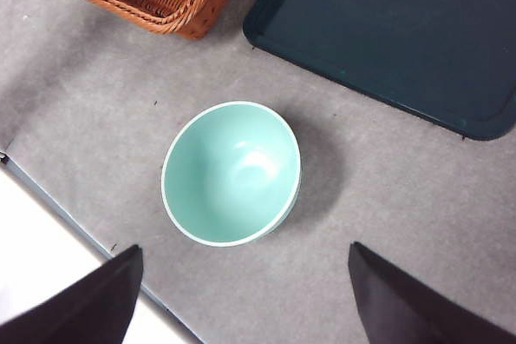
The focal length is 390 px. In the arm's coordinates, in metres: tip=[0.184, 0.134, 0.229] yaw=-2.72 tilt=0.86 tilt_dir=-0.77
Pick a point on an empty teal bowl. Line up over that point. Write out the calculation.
Empty teal bowl: pixel (231, 173)
Where the gripper would land: (349, 303)
Gap right in the picture ≈ -0.096 m
Gap up in the picture ≈ 0.115 m
Picture right, in the arm's axes = (cos(yaw), sin(yaw)) = (cos(-2.72), sin(-2.72)) = (-0.912, -0.409)
Picture up, in the arm's axes = (-sin(yaw), cos(yaw)) = (0.409, -0.912)
Move = gap right × picture right + gap up × picture up = -0.096 × (-0.912, -0.409) + 0.115 × (0.409, -0.912) = (0.135, -0.066) m
New position = tip + move = (0.184, 0.134) + (0.135, -0.066) = (0.319, 0.068) m
Distance to move = √(0.135² + (-0.066)²) = 0.150 m
Lined up before moving (within 0.02 m)? 0.150 ≥ 0.02, so no
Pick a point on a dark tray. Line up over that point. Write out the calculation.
Dark tray: pixel (395, 33)
Where the gripper would land: (349, 303)
Gap right in the picture ≈ 0.064 m
Gap up in the picture ≈ 0.227 m
Picture right, in the arm's axes = (cos(yaw), sin(yaw)) = (cos(-2.72), sin(-2.72)) = (-0.912, -0.409)
Picture up, in the arm's axes = (-sin(yaw), cos(yaw)) = (0.409, -0.912)
Move = gap right × picture right + gap up × picture up = 0.064 × (-0.912, -0.409) + 0.227 × (0.409, -0.912) = (0.034, -0.233) m
New position = tip + move = (0.184, 0.134) + (0.034, -0.233) = (0.218, -0.099) m
Distance to move = √(0.034² + (-0.233)²) = 0.235 m
Lined up before moving (within 0.02 m)? 0.235 ≥ 0.02, so no
